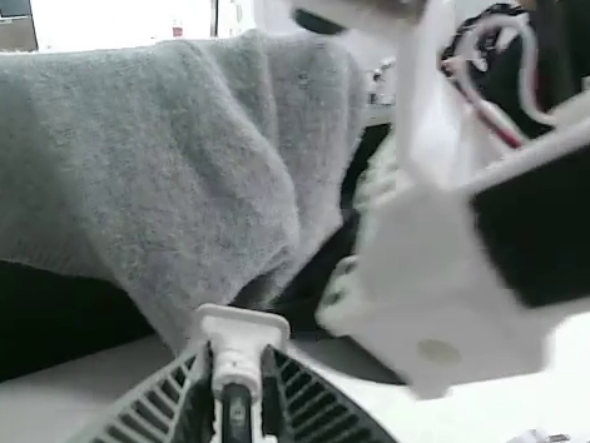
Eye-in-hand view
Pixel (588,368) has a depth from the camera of 0.36 metres.
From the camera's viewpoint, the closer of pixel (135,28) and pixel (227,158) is pixel (227,158).
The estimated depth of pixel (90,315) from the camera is 0.42 metres.
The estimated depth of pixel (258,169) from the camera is 0.36 metres.
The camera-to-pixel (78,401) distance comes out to 0.33 metres.
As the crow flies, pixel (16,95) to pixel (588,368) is 0.38 metres.
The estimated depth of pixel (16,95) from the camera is 0.32 metres.
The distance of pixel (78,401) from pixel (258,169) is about 0.18 metres.
